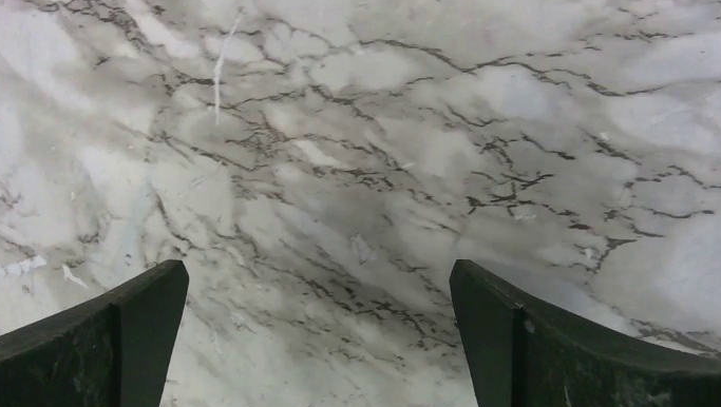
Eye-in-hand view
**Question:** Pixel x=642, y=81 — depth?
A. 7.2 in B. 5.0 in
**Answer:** B

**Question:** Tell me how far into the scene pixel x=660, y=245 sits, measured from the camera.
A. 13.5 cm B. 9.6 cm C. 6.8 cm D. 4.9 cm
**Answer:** A

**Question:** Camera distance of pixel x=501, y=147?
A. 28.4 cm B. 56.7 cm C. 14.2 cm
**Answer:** C

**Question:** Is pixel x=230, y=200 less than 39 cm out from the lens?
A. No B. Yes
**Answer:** B

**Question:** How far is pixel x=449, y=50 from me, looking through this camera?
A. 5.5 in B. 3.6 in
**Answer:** A

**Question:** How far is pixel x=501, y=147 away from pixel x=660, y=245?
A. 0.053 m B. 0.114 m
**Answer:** A

